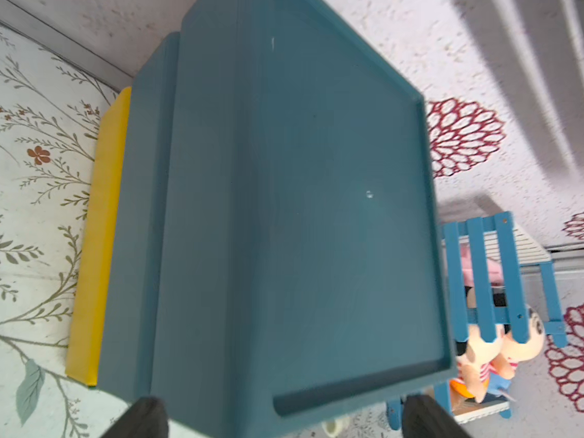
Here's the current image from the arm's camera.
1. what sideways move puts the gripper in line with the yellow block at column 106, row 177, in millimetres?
left by 137
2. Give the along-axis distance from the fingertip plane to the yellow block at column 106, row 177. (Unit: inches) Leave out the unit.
7.0
